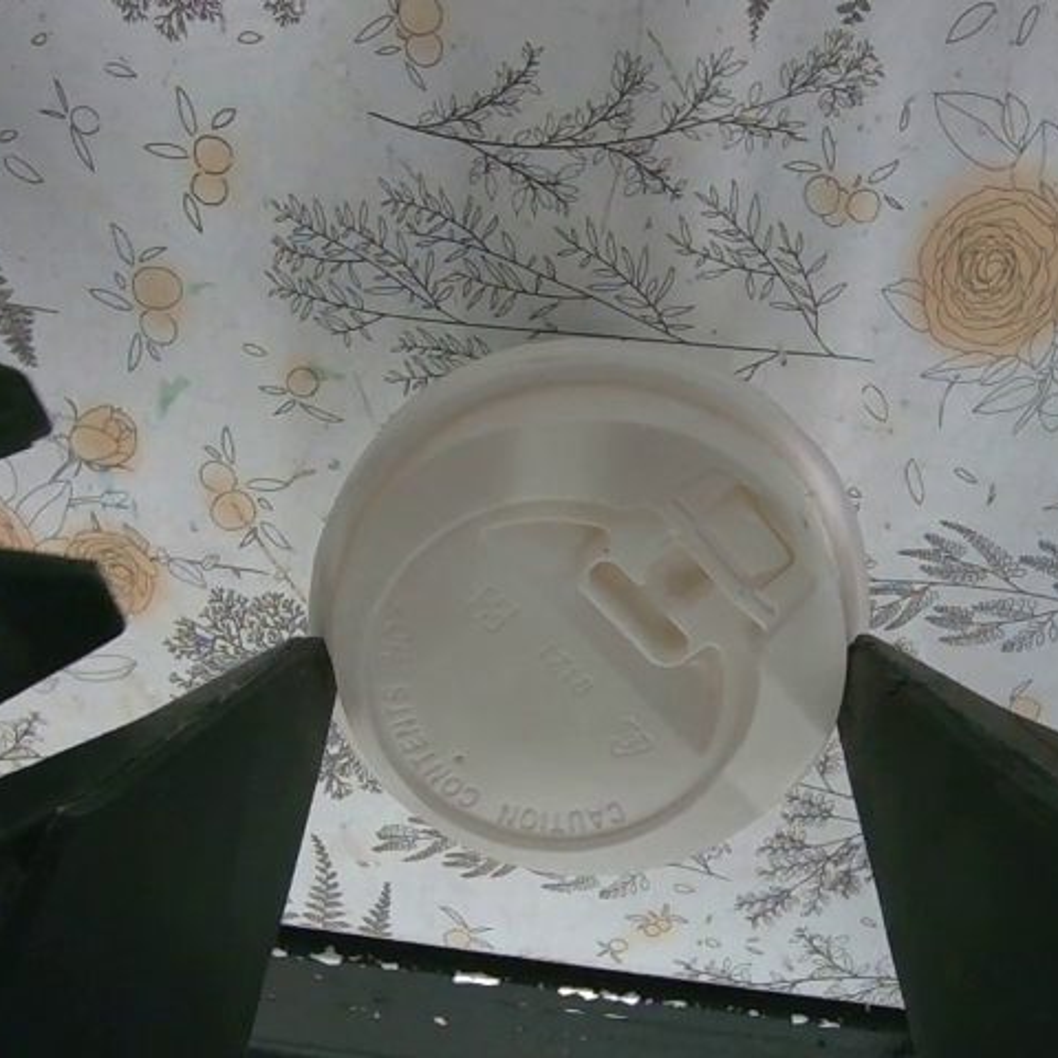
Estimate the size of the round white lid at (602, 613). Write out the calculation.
True size ≈ 8.3 cm
Edge pixels: (333, 507), (839, 707)
Size in pixels = √((839 - 333)² + (707 - 507)²) = 544 px
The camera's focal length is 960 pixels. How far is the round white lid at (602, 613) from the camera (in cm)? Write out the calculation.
Distance from the camera = focal length · true size / size in pixels = 960 · 8.3 / 544 = 14.6 cm
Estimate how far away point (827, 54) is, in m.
0.224
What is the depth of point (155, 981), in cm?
9.2
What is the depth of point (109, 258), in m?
0.242
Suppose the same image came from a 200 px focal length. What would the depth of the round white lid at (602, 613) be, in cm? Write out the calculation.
Distance from the camera = focal length · true size / size in pixels = 200 · 8.3 / 544 = 3.1 cm
